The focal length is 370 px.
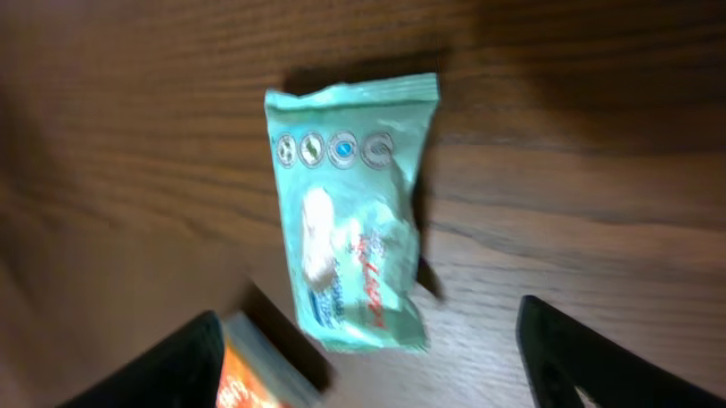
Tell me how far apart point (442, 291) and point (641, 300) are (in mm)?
77

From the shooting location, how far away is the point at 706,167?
0.125 metres

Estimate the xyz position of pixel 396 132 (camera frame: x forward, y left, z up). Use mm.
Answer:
(143, -14, 27)

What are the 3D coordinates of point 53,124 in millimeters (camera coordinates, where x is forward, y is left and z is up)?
(270, 227, 58)

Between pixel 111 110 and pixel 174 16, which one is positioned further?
pixel 111 110

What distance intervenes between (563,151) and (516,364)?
97 millimetres

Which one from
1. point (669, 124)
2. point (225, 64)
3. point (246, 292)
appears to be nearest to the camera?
point (669, 124)

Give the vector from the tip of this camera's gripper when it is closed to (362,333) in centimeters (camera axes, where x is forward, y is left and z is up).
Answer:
(6.1, -0.1, -2.1)

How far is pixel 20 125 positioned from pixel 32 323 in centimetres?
19.1

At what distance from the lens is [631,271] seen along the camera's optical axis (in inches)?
5.53

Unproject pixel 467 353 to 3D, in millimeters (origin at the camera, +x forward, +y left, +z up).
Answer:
(174, -51, -72)

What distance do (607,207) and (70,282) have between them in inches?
14.99

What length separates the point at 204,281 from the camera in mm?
239

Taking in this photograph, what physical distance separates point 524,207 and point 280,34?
0.140 metres

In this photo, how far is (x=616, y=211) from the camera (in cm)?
13.9

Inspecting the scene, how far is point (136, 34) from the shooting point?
21.9 centimetres

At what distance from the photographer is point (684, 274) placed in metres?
0.134

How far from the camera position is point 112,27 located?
0.226 m

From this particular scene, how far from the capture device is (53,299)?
12.68 inches

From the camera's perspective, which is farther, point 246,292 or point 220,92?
point 246,292

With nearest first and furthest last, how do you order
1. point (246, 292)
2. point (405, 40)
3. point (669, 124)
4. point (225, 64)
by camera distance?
1. point (669, 124)
2. point (405, 40)
3. point (225, 64)
4. point (246, 292)

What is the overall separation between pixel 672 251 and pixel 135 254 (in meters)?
0.305

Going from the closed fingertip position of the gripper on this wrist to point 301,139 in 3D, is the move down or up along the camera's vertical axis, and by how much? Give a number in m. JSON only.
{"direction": "up", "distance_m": 0.061}

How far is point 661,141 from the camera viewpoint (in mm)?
129

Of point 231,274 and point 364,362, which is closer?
point 364,362

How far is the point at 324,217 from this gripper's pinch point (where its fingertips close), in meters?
0.067

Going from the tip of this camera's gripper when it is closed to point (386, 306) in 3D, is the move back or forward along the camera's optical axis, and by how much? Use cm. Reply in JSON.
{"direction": "forward", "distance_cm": 6.0}
